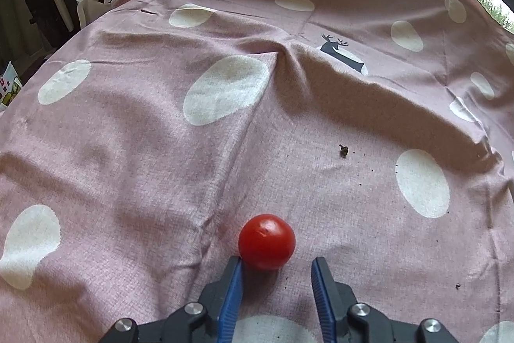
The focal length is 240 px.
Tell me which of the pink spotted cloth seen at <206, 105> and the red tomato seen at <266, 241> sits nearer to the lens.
red tomato

